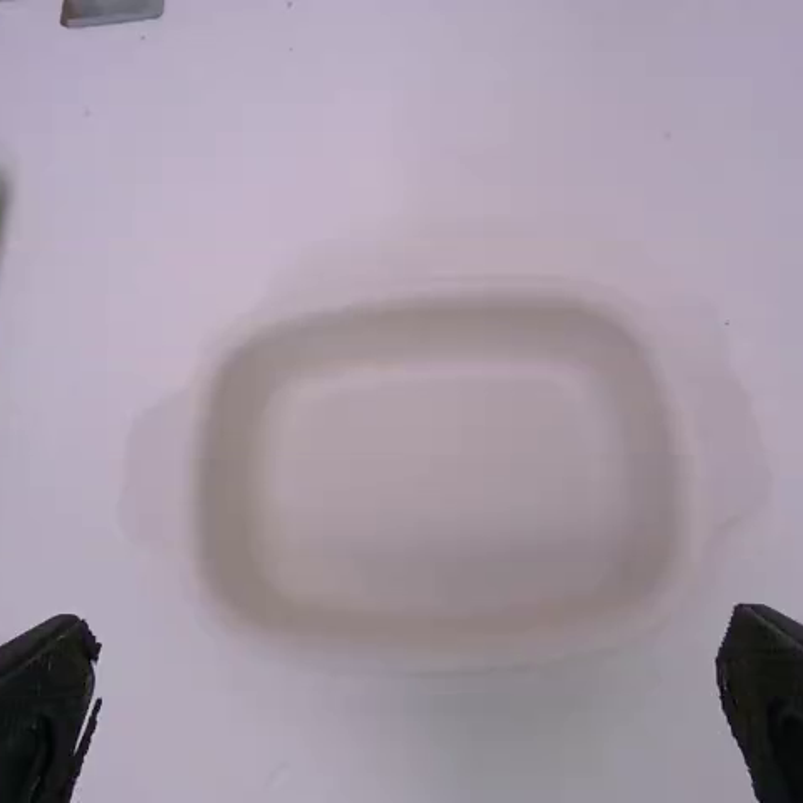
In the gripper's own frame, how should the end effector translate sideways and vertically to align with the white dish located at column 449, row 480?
Right 0.017 meters; down 0.075 meters

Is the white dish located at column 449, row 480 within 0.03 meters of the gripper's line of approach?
Nope

